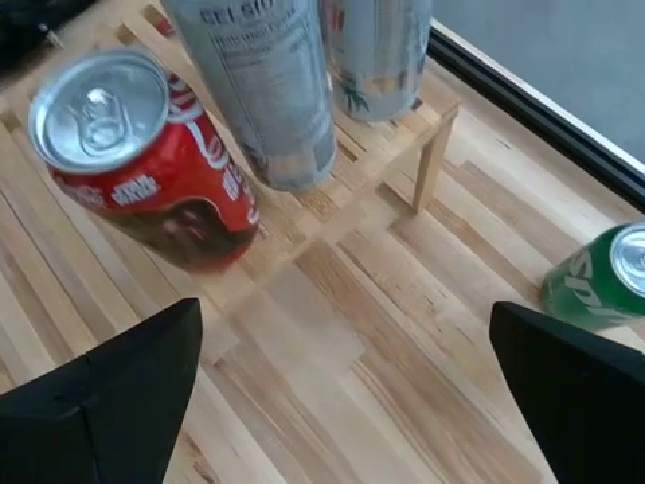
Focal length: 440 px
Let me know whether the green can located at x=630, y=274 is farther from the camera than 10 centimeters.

Yes.

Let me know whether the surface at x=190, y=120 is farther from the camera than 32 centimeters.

No.

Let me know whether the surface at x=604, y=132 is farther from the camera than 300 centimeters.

No.

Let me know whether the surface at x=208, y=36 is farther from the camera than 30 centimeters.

No.

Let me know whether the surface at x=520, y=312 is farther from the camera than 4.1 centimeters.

Yes.

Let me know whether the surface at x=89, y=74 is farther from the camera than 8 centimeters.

Yes.

